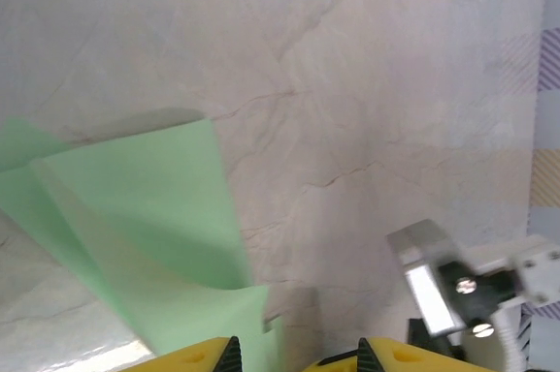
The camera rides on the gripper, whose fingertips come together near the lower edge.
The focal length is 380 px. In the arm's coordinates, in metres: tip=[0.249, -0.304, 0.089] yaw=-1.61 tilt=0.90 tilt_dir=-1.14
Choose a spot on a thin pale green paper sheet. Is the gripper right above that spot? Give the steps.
Thin pale green paper sheet: pixel (157, 294)
Where the gripper would land: (151, 296)
Offset right in the picture ≈ 0.002 m
Offset up in the picture ≈ 0.000 m
Picture right, in the arm's axes = (cos(yaw), sin(yaw)) = (cos(-1.61), sin(-1.61)) = (-0.039, -0.999)
Picture up, in the arm's axes = (-sin(yaw), cos(yaw)) = (0.999, -0.039)
Move = offset right × picture right + offset up × picture up = 0.002 × (-0.039, -0.999) + 0.000 × (0.999, -0.039) = (0.000, -0.002) m
Target = tip + move = (0.249, -0.304) + (0.000, -0.002) = (0.249, -0.306) m
Length of the move = √(0.000² + (-0.002)²) = 0.002 m
Lined up (within 0.02 m)? 0.002 < 0.02, so yes
